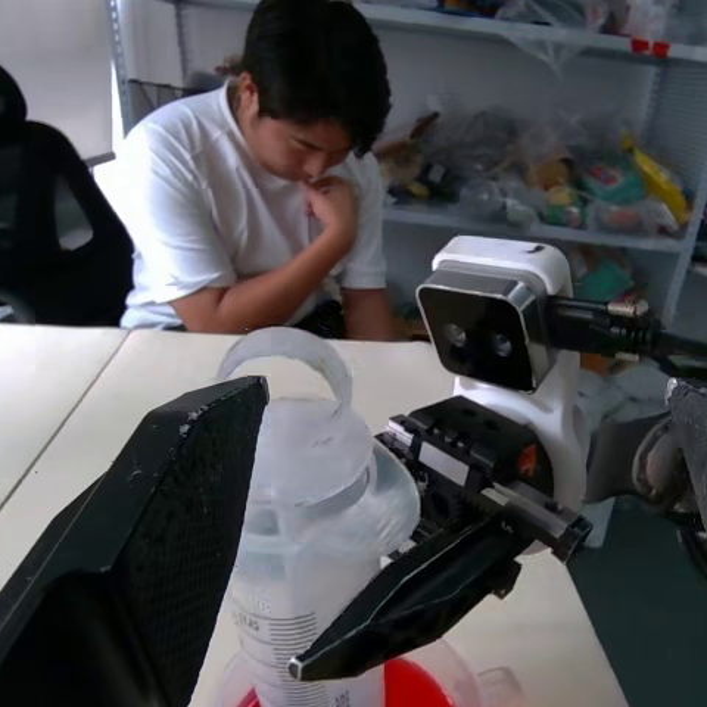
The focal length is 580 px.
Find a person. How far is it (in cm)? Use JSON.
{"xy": [273, 192], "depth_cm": 91.4}
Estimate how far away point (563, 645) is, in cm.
32.5
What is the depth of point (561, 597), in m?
0.355
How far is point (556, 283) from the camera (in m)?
0.197
